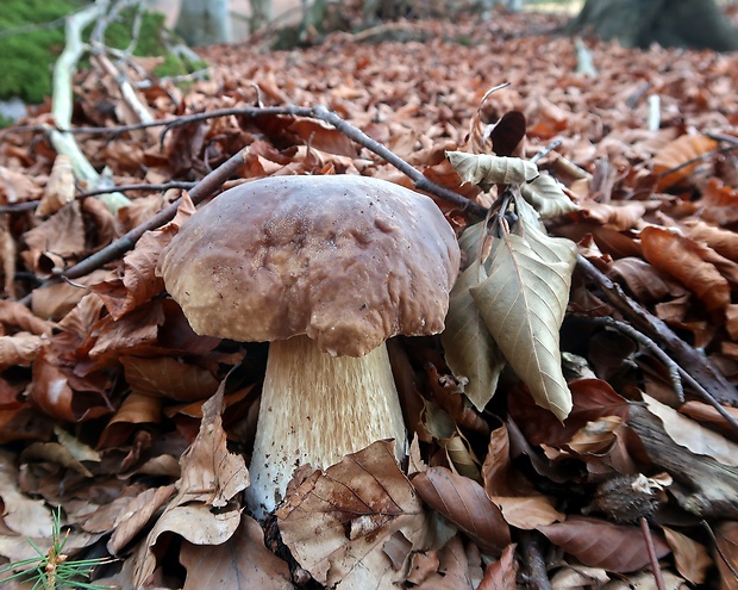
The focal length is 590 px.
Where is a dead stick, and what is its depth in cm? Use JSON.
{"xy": [157, 219], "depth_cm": 28.4}
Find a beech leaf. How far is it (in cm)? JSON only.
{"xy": [530, 310], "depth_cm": 21.7}
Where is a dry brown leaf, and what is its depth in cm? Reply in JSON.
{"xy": [604, 544], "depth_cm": 20.9}
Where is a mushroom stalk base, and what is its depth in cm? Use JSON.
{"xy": [318, 415], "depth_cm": 23.0}
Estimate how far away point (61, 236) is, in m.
0.323
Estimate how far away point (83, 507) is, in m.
0.249
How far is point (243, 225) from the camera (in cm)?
19.9
